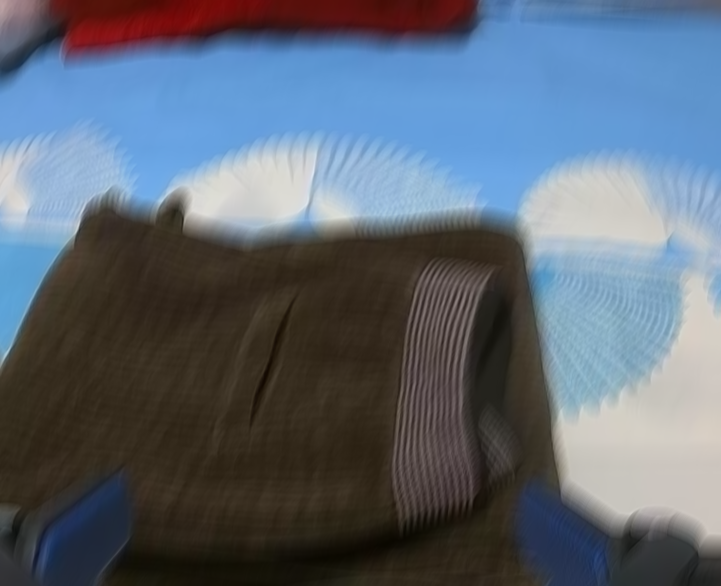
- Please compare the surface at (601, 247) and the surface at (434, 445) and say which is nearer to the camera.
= surface at (434, 445)
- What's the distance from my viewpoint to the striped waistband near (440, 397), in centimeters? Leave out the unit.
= 31.7
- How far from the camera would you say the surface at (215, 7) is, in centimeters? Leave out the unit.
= 84.1
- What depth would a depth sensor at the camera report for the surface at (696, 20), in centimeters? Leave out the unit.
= 96.7
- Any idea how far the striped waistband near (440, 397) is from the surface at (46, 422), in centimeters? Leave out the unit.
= 19.9
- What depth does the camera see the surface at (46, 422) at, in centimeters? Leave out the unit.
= 31.9
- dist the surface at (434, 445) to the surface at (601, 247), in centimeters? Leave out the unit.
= 29.7
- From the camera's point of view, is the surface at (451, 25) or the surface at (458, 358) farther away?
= surface at (451, 25)
